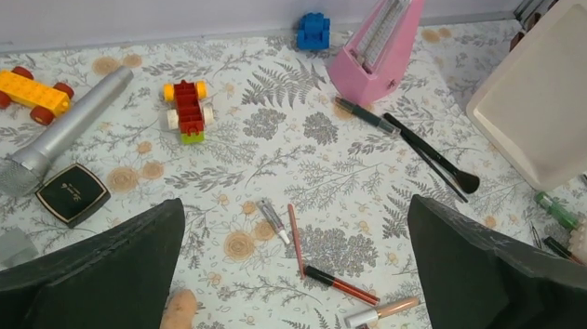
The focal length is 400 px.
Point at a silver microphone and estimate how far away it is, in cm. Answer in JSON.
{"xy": [19, 175], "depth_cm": 47.5}
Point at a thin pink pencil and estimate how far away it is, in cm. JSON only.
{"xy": [295, 230], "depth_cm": 55.1}
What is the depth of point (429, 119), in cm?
70.4
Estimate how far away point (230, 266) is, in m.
0.512
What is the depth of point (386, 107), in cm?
69.9
